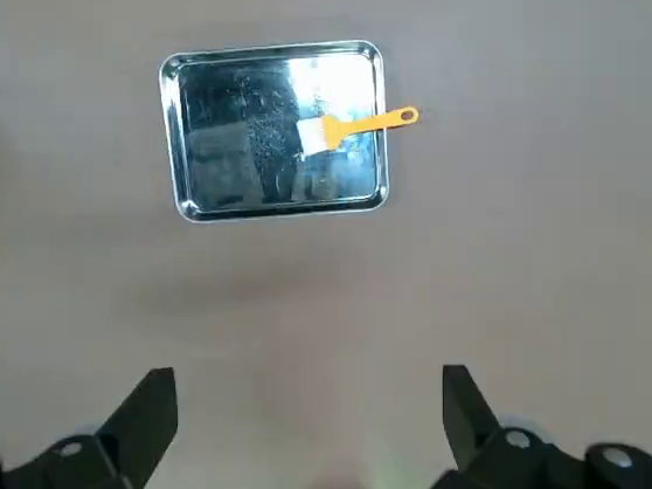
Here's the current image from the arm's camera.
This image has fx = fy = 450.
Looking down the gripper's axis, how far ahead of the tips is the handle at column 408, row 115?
The handle at column 408, row 115: 41.3 cm.
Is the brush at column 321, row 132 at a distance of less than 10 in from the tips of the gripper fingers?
Nope.
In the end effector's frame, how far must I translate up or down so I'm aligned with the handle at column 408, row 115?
The gripper's vertical error to the handle at column 408, row 115, expressed in its own frame, is 12.3 cm up.
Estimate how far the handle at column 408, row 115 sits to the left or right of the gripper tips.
For the handle at column 408, row 115: 9.3 cm to the right.
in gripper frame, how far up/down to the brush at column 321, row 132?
For the arm to point straight at the brush at column 321, row 132, its up/down shift in the tool frame is 10.2 cm up.
